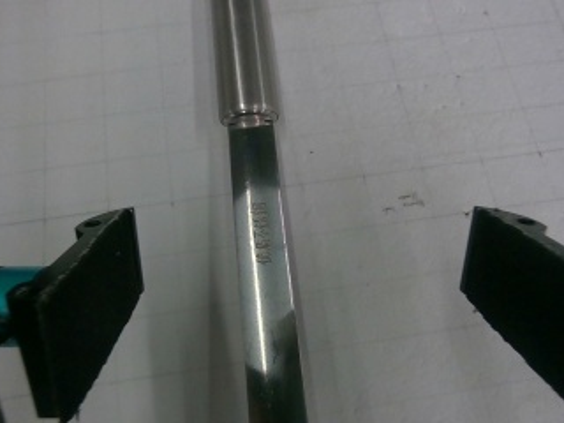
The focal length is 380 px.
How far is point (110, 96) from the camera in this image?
0.149 m

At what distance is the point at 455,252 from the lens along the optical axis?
0.141 meters

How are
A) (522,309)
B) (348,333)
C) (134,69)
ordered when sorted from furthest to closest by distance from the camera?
1. (134,69)
2. (348,333)
3. (522,309)

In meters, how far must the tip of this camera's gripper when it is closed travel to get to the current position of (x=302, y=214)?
0.029

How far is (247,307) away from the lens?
4.99 inches

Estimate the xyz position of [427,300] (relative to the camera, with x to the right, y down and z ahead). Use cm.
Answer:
(5.0, 3.1, 13.6)

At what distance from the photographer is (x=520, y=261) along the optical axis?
0.080 m

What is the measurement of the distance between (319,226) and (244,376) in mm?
57

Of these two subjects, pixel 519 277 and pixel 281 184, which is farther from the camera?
pixel 281 184

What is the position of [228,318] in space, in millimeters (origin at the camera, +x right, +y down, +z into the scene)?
(-18, 36, 130)

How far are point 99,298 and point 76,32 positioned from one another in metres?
0.133

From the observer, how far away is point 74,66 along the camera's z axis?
0.496ft

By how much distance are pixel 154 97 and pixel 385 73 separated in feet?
0.309

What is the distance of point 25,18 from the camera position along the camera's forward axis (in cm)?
15.6

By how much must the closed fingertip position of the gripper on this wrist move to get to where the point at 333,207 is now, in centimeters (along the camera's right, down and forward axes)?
(1.6, -0.8, 3.0)

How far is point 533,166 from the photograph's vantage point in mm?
152

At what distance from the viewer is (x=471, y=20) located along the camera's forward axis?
16.9 cm

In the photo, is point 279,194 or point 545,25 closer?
point 279,194

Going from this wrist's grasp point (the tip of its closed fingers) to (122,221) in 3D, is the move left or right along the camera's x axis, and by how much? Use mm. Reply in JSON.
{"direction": "left", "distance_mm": 39}

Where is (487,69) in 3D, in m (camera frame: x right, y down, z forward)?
(0.085, -0.059, 0.163)

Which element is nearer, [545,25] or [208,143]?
[208,143]

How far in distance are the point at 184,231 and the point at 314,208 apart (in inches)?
1.90

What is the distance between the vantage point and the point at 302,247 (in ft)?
0.452

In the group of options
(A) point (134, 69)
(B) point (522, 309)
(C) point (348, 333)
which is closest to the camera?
(B) point (522, 309)

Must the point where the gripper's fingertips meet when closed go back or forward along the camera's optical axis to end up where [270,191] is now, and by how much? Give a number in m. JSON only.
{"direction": "forward", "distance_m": 0.022}

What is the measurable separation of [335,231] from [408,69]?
0.076 m
